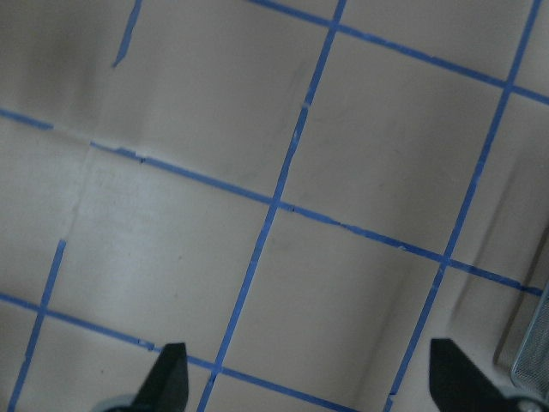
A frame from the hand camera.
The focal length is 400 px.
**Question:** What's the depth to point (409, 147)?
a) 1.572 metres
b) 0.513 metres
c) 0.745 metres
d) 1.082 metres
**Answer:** b

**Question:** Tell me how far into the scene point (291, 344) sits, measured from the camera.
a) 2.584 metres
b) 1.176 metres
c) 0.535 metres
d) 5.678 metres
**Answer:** c

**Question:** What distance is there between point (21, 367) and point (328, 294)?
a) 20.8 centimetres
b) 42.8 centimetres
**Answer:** b

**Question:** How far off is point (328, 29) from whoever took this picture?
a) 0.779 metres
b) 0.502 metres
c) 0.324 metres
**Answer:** b

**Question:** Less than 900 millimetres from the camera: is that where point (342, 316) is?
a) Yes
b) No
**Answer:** a

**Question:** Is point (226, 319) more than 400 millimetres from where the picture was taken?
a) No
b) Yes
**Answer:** b

